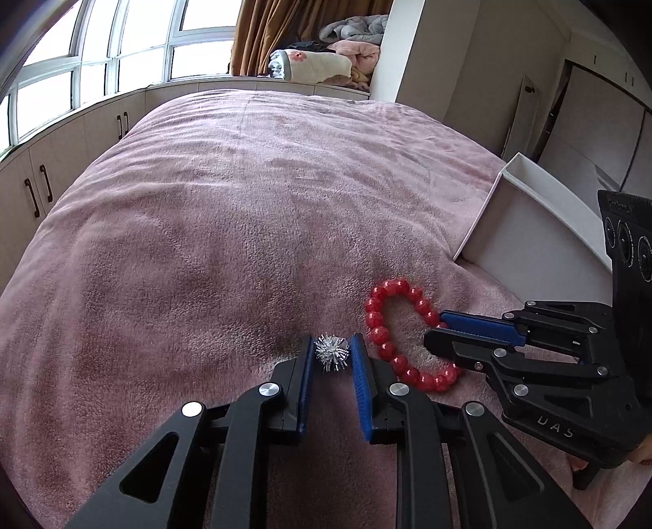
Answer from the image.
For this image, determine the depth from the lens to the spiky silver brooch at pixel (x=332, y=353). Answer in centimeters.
11.2 centimeters
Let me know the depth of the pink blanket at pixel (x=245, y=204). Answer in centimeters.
16.6 centimeters
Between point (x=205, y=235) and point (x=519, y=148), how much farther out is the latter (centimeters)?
140.4 centimeters
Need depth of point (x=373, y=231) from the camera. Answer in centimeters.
18.4 centimeters
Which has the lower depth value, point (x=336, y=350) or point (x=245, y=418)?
point (x=245, y=418)
